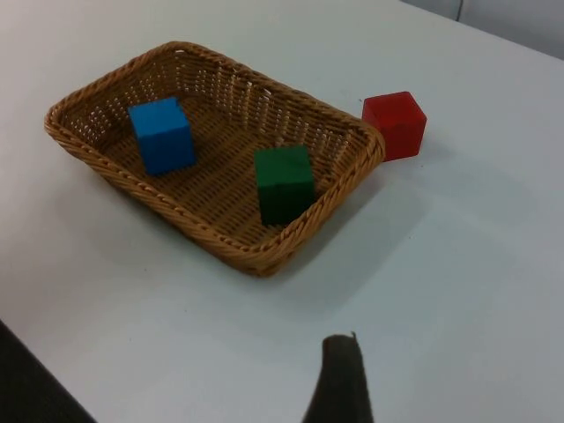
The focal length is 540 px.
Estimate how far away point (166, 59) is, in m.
0.596
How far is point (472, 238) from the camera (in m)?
0.492
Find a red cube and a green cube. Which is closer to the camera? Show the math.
Red cube: pixel (396, 123), depth ≈ 52.7 cm
Green cube: pixel (284, 182), depth ≈ 45.5 cm
Comparison: 45.5 < 52.7
Answer: green cube
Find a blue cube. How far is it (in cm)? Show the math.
Location: (160, 134)
Endpoints: (154, 101), (173, 169)
Apparent span = √((173 − 154)² + (169 − 101)²) = 71 px
True span ≈ 6.8 cm
Distance from the camera = focal length × true span / apparent span = 540 × 6.8 / 71 = 51.7 cm
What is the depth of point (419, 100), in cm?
63.0
